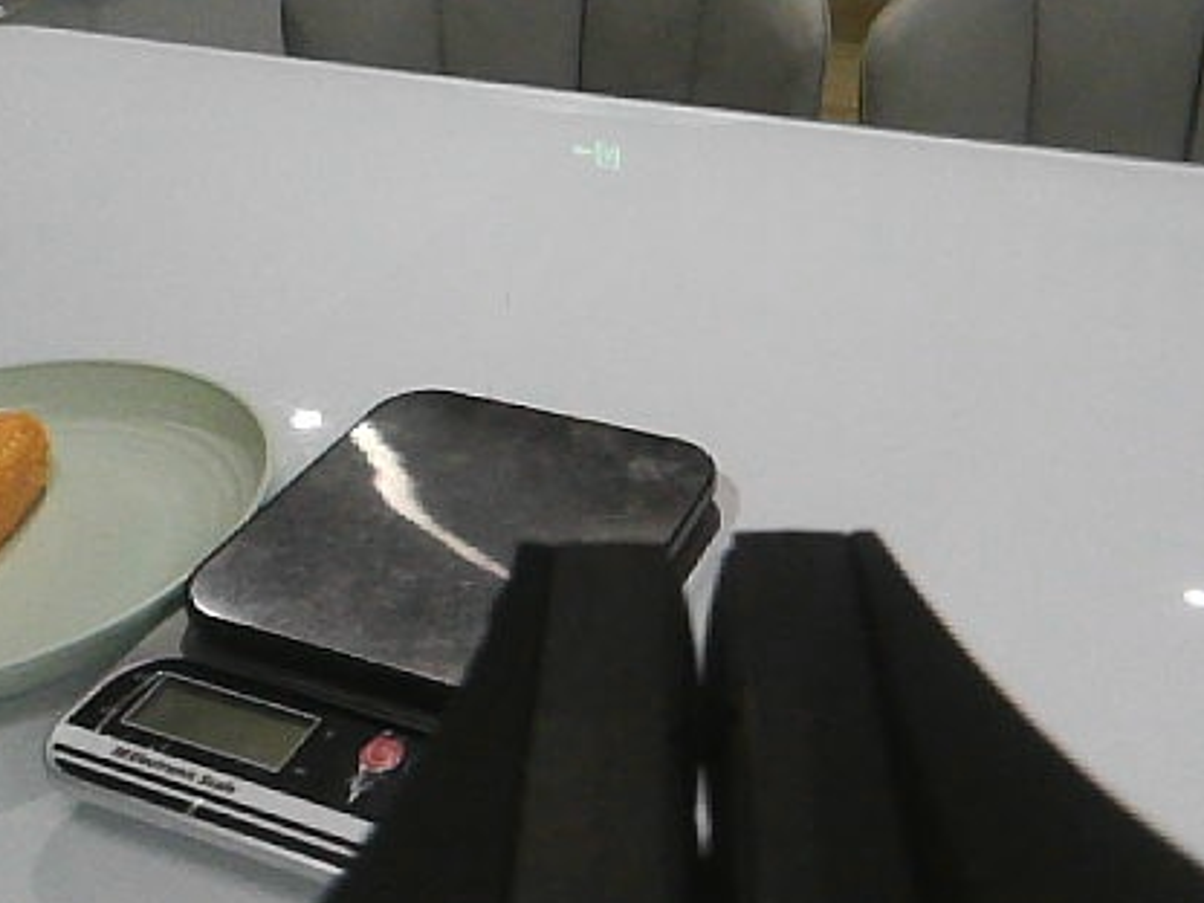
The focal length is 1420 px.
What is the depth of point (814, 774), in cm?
8.4
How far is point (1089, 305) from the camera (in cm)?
68.8
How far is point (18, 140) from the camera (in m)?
0.916
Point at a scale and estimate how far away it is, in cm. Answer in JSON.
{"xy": [264, 725], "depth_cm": 40.6}
